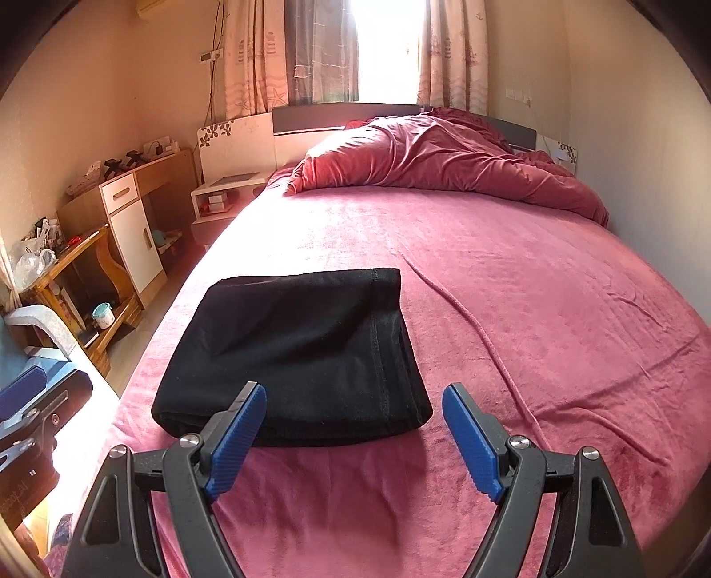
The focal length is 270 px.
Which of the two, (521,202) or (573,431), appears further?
(521,202)

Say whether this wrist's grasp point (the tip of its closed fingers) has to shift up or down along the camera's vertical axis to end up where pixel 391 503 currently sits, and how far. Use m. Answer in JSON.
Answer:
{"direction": "down", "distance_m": 0.147}

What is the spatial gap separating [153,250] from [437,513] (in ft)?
5.691

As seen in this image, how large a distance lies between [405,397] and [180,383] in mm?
223

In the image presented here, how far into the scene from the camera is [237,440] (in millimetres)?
83

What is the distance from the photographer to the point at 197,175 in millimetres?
1639

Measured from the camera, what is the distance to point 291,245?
0.608 m

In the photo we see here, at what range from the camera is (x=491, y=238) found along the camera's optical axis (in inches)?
25.18

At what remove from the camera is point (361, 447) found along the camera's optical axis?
256mm

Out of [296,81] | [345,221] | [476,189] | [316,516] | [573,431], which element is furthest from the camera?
[296,81]

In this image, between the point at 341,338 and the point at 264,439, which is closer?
the point at 264,439

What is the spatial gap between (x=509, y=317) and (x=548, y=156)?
5.791ft

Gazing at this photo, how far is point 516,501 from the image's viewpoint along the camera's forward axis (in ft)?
0.158

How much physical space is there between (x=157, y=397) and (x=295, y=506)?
0.175 m

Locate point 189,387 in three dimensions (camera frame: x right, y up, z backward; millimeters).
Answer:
(-164, -78, -227)

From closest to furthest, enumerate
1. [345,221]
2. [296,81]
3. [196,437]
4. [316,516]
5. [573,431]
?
1. [196,437]
2. [316,516]
3. [573,431]
4. [345,221]
5. [296,81]

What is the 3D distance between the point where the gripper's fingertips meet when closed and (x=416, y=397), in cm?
11.8

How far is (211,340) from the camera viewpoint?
0.296 metres

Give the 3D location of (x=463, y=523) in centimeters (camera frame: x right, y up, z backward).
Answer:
(10.4, -20.3, -18.3)

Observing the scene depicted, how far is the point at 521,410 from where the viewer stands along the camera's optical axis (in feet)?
0.888

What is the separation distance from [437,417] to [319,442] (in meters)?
0.131

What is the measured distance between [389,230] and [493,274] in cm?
28.3

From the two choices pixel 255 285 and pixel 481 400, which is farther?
pixel 255 285

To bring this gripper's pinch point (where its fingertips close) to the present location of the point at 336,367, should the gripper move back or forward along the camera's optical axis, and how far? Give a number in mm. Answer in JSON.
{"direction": "forward", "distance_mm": 136}

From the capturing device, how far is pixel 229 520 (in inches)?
7.31

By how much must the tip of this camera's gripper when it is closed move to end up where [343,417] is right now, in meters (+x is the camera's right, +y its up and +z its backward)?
(-0.010, -0.055, -0.088)

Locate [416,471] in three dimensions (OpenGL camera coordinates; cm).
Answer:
(6.2, -16.2, -23.3)
